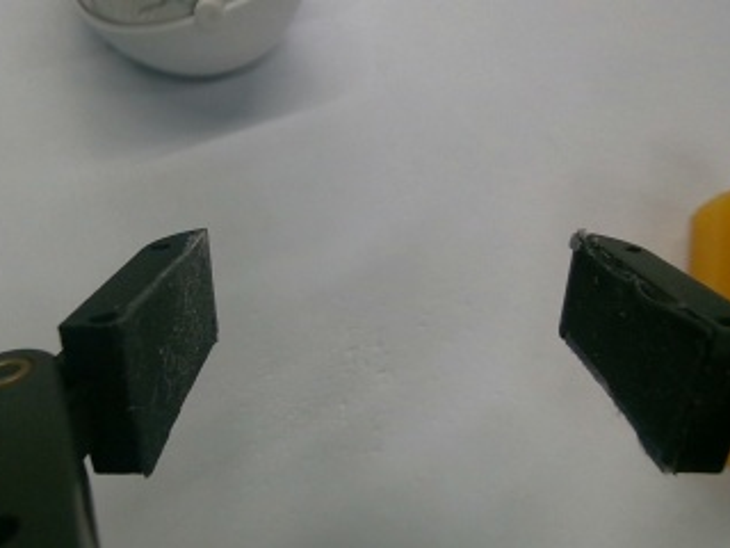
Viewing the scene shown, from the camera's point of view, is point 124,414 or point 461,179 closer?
point 124,414

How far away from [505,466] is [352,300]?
0.238 ft

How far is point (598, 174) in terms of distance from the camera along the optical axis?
0.22 metres

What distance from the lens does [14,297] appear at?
0.15 meters

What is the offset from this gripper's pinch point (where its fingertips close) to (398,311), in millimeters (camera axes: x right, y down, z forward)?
(3, 11, 61)

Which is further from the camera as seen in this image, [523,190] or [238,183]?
[523,190]

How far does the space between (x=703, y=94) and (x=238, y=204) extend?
0.797 ft

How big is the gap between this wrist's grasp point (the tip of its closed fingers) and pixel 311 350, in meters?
0.06

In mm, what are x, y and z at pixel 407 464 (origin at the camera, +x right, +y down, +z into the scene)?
(13, 58, 151)

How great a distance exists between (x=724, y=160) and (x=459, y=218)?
144mm

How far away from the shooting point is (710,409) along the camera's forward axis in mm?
73

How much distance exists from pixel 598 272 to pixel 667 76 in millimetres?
223

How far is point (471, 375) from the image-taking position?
0.17 meters

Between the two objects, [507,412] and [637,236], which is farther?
[637,236]

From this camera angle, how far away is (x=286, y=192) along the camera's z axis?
186 mm

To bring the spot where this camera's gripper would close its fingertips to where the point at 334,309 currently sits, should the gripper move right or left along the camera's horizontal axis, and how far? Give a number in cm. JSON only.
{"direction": "left", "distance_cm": 1.9}

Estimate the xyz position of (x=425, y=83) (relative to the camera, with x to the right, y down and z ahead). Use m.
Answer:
(0.027, -0.087, 0.225)

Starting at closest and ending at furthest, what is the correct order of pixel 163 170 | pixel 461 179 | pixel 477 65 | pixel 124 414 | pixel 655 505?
pixel 124 414 < pixel 655 505 < pixel 163 170 < pixel 461 179 < pixel 477 65

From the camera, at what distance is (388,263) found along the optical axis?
7.10 inches

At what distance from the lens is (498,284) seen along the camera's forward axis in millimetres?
185

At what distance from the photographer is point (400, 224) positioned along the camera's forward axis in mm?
189

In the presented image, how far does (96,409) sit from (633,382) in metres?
0.09

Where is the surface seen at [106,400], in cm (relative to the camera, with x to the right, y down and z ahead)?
(-3.8, 1.9, 7.2)

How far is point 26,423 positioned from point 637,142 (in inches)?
10.00

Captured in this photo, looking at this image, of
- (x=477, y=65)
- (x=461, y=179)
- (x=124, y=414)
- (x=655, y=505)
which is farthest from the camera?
(x=477, y=65)

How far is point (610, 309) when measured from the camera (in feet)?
0.30

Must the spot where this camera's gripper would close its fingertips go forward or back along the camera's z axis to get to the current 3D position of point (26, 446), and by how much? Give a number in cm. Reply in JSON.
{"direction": "back", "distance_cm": 5.5}
